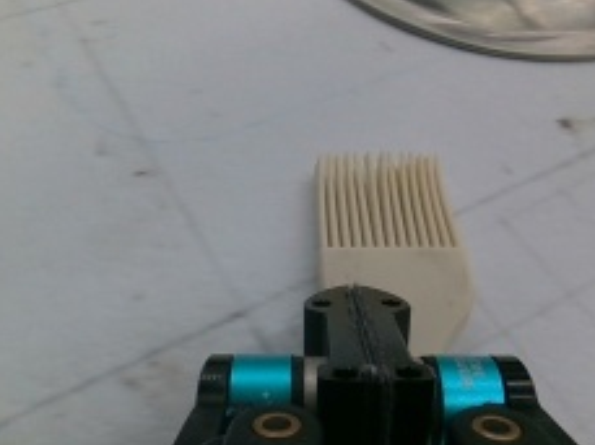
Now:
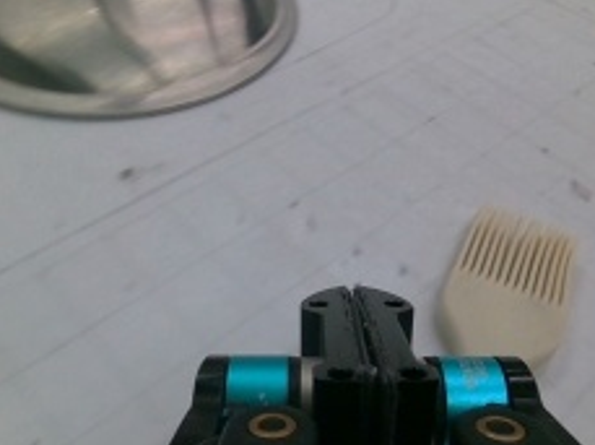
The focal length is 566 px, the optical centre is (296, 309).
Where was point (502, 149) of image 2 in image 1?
out of view
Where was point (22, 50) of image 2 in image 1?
out of view
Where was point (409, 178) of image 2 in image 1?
out of view
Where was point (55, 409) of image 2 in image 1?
[553, 378]
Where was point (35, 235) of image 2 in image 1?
[479, 177]
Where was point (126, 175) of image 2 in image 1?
[561, 125]
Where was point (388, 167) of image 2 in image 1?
out of view
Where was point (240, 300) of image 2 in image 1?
out of view
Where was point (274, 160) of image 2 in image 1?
out of view
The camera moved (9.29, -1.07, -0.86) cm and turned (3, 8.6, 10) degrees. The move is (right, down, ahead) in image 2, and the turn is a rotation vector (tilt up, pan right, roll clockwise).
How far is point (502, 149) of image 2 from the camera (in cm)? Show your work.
In image 1: out of view, so can't triangulate
Estimated depth ≈ 19.5 cm
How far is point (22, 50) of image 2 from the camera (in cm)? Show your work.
In image 1: out of view, so can't triangulate
Estimated depth ≈ 20.1 cm
